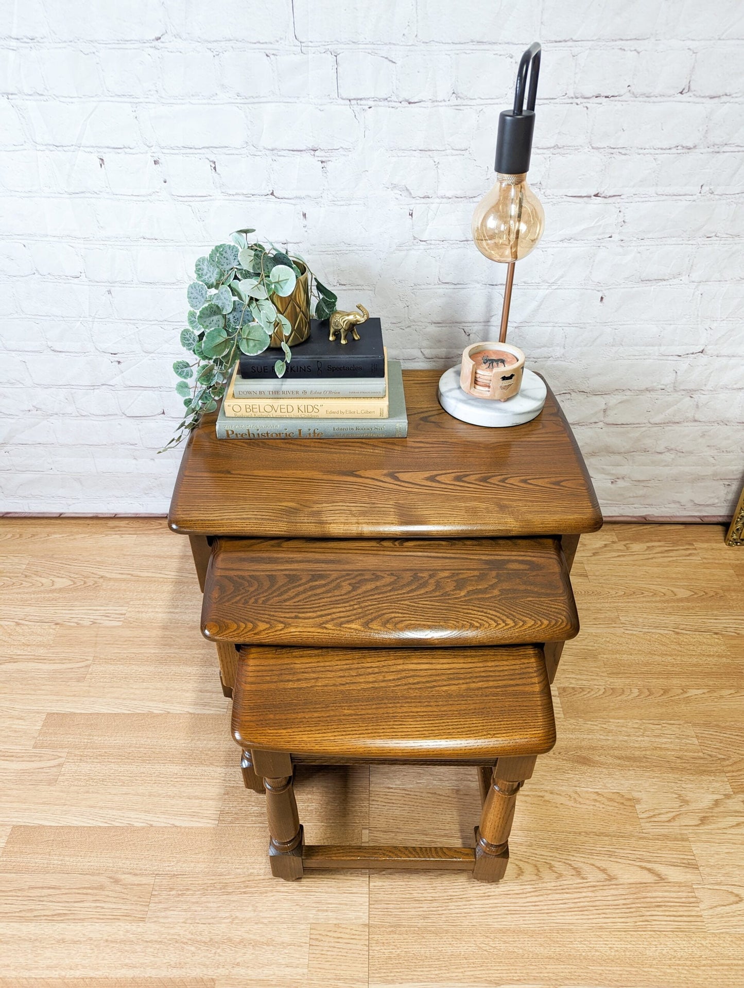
- how long the black hardback book at pixel (325, 354) in real life
Use metres.
- 0.19 m
- How much length does the green book at pixel (325, 426) have in metres?
- 0.26 m
- Give me the longest visible dimension of the gold ceramic planter. Use metres.
- 0.11 m
- Along whichever side is longest, how long is the beige book at pixel (304, 406) in metres?
- 0.23 m
